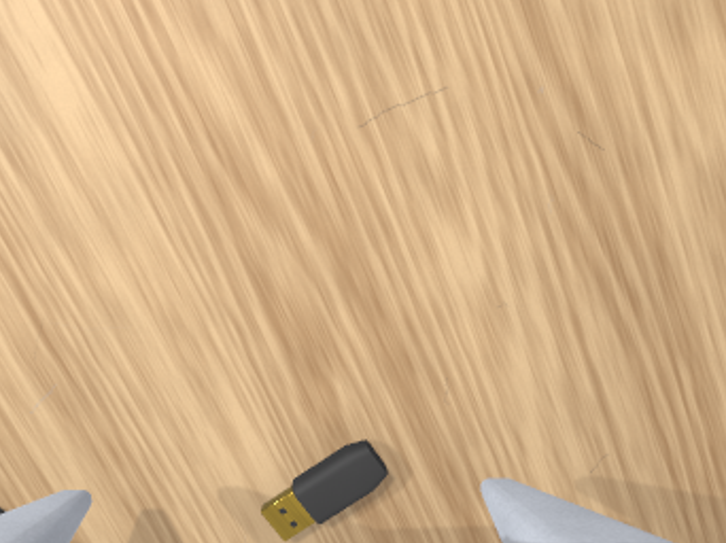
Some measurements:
Measured from the camera, the plug at 325,488 is 6.8 inches away.
From where the picture was taken, point 425,217 is about 6.8 inches away.
Point 277,153 sits 6.6 inches from the camera.
